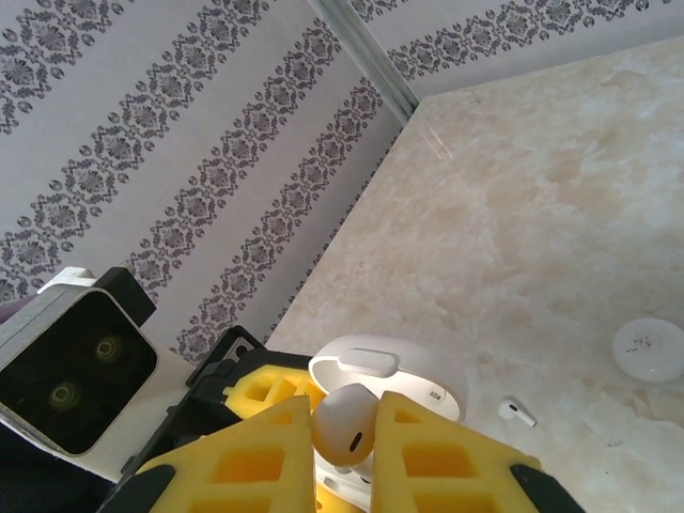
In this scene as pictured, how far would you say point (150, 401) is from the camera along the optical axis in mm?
161

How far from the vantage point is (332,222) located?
0.817 m

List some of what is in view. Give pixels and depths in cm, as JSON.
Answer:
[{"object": "white disc", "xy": [649, 348], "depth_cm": 30.7}]

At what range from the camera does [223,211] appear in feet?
2.269

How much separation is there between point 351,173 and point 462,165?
0.266 m

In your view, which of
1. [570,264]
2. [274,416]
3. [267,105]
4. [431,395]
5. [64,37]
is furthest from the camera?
[267,105]

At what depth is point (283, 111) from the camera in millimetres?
728

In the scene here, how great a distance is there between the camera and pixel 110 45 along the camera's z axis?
56.7 cm

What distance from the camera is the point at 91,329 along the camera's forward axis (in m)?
0.134

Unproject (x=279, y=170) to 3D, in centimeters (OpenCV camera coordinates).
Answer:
(-11.0, -15.9, 73.9)

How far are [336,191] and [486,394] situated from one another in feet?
1.689

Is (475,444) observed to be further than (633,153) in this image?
No

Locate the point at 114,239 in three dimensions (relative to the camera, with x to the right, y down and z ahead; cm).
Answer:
(-32.9, -3.0, 60.4)

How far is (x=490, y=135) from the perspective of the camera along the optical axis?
0.612 m

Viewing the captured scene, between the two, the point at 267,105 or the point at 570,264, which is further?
the point at 267,105

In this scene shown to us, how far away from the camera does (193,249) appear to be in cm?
67.1

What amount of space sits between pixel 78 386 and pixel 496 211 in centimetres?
48.4

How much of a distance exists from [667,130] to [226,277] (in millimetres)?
620
